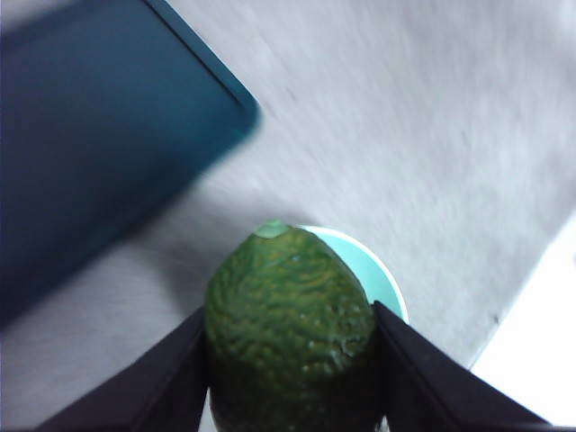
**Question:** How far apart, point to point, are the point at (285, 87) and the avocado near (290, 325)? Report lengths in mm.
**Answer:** Around 278 mm, point to point.

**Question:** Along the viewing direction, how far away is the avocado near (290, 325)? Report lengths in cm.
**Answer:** Estimated at 8.9 cm.

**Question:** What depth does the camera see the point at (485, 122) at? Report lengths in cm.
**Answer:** About 38.9 cm from the camera.

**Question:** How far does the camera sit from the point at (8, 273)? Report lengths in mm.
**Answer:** The depth is 240 mm.

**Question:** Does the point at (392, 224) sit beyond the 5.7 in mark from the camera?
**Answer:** yep

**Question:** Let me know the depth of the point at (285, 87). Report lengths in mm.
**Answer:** Depth: 335 mm.

